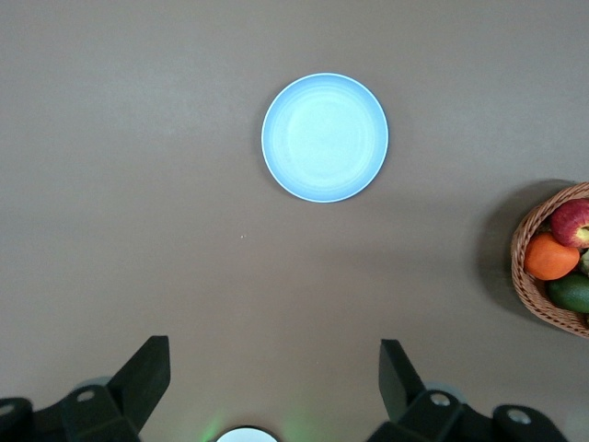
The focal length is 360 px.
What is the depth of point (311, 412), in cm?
69.5
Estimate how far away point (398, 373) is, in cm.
12.1
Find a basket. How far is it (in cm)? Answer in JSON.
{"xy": [534, 276], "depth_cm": 60.1}
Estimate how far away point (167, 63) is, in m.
0.557
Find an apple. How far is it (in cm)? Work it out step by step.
Position in the image: (572, 223)
Edges: (569, 200), (569, 247)
Span in the image = 247 − 200 = 47 px
Physical span ≈ 7.0 cm
Depth = focal length × physical span / span in the image = 360 × 7.0 / 47 = 53.6 cm
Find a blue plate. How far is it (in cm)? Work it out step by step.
Position in the image: (326, 137)
Edges: (312, 201), (338, 73)
Span in the image = √((338 − 312)² + (201 − 73)²) = 131 px
Physical span ≈ 19.9 cm
Depth = focal length × physical span / span in the image = 360 × 19.9 / 131 = 54.7 cm
